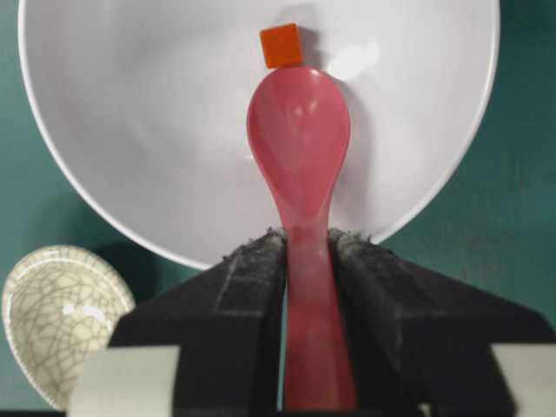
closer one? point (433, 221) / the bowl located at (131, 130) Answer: bowl located at (131, 130)
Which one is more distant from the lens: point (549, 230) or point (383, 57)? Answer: point (549, 230)
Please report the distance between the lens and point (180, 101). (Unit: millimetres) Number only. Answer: 231
